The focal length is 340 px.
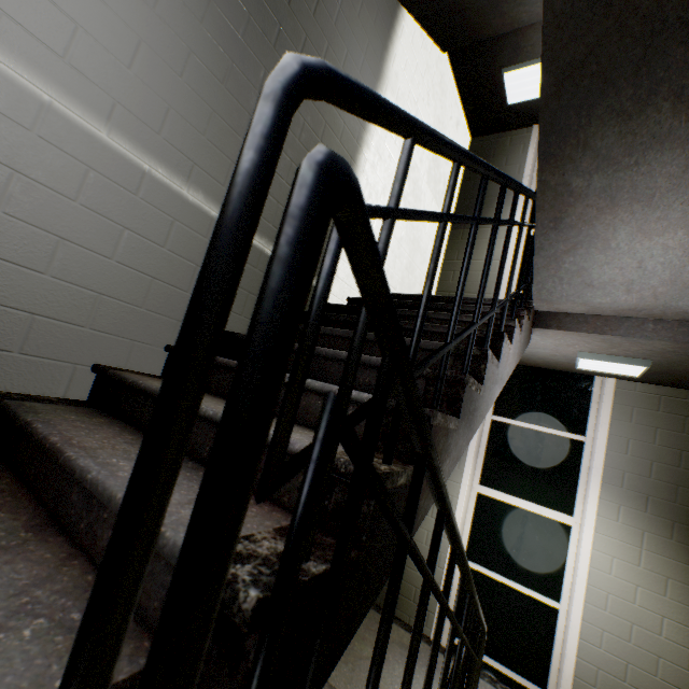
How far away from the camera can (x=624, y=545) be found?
3.37m

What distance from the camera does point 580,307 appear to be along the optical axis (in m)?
2.57

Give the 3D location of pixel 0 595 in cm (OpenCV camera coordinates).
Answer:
(-61, 45, 61)

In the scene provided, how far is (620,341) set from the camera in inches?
103

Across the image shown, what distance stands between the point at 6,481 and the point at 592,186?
9.43 feet

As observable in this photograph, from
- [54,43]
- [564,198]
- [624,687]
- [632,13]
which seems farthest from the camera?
[624,687]

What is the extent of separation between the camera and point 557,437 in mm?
4031

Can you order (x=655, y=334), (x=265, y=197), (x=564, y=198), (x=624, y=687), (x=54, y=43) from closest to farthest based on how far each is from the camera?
1. (x=265, y=197)
2. (x=54, y=43)
3. (x=564, y=198)
4. (x=655, y=334)
5. (x=624, y=687)

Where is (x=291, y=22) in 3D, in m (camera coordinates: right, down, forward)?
(-0.35, -2.13, 2.27)

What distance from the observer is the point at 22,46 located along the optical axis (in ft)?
4.18

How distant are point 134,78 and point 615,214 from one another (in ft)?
8.53

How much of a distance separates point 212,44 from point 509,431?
4574 millimetres

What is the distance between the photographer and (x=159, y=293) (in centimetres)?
181

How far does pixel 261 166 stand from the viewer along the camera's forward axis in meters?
0.44

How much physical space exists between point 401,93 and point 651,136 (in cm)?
260

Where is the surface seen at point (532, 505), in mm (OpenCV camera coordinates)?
(2160, 1851, 3961)

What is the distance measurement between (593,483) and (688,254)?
2.64 meters

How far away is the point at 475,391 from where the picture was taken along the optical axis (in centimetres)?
147

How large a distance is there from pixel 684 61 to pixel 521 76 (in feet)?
11.9

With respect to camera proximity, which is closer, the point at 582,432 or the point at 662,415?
the point at 662,415

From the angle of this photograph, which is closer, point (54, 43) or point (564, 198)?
point (54, 43)

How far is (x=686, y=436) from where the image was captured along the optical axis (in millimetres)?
3346
